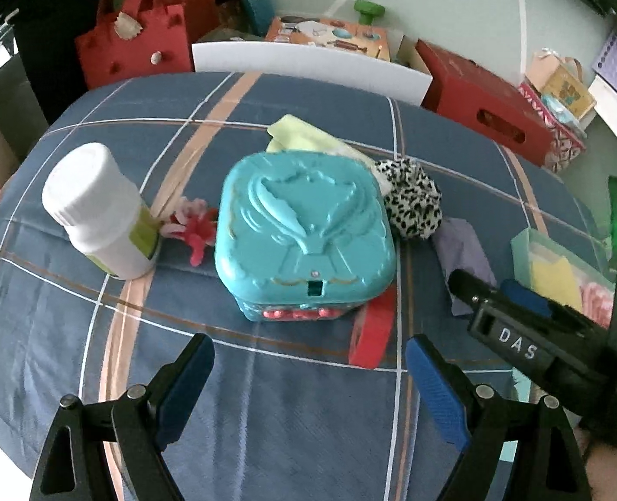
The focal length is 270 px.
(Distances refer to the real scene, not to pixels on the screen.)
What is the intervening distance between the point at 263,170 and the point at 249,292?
59 millimetres

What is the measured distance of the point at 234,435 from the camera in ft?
0.441

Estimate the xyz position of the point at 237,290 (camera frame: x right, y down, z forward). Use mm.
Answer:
(-29, 16, 104)

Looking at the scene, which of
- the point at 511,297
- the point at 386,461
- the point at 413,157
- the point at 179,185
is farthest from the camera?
the point at 413,157

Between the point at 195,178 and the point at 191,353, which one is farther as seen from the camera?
the point at 195,178

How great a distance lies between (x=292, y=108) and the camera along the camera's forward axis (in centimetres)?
28.6

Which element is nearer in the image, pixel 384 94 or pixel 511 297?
pixel 511 297

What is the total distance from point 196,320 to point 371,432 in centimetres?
14.3

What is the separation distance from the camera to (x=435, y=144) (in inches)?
11.57

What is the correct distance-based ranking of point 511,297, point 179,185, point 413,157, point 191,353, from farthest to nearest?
point 413,157
point 179,185
point 511,297
point 191,353

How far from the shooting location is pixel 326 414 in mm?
149

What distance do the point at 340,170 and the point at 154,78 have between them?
40.6 cm

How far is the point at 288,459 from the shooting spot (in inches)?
5.15

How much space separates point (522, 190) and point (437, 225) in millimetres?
248

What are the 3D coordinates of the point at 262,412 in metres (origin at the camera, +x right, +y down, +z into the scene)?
(-0.029, 0.103, 0.145)

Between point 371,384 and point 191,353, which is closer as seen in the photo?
point 191,353

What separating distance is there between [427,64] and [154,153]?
0.560 metres

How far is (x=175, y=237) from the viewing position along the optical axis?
195 mm

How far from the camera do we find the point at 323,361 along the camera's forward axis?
0.165 metres

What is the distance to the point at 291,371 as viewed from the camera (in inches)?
6.30

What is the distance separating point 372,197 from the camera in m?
0.128

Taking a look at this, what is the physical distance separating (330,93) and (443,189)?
19.7 cm

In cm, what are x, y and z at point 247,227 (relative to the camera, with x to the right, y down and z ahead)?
(-2.6, -1.0, 11.1)
